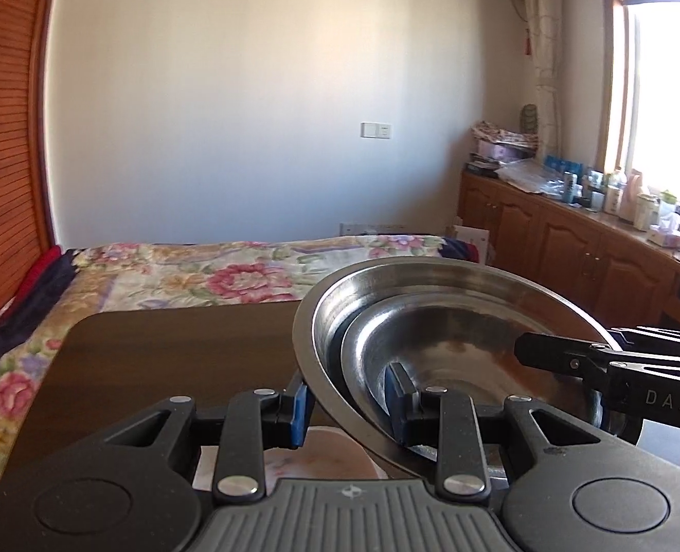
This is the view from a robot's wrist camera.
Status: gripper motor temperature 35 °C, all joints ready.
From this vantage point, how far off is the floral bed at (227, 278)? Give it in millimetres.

1173 mm

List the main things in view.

metal bowls, table, bed, cabinets, window, curtain, black gripper

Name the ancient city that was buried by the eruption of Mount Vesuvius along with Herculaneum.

Pompeii

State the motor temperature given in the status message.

35 °C

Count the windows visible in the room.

one

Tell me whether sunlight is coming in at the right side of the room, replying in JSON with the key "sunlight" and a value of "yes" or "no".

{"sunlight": "yes"}

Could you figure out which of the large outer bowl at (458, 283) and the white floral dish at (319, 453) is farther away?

the white floral dish

